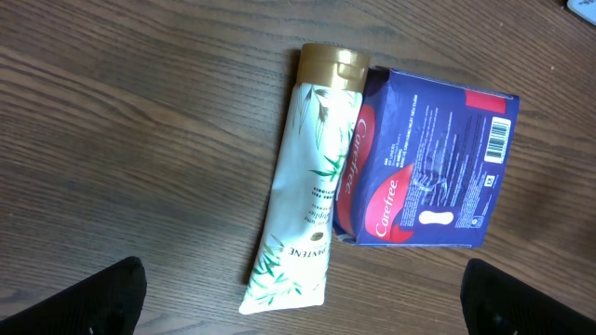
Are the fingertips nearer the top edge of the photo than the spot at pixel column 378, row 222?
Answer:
no
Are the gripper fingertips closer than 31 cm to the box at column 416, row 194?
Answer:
yes
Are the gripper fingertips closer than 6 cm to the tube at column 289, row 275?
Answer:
no
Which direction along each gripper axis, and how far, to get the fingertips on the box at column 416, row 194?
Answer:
8.2 cm right, 3.7 cm down, 11.0 cm forward
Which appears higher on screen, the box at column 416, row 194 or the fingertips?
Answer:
the box at column 416, row 194
